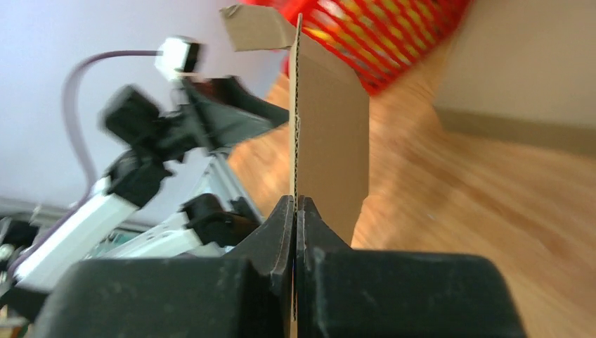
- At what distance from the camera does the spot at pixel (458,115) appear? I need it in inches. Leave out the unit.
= 14.2
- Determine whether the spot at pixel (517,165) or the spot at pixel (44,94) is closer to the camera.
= spot at pixel (517,165)
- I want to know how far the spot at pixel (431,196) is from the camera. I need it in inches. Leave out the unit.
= 15.9
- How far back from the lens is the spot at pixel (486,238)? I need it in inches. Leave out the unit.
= 13.6
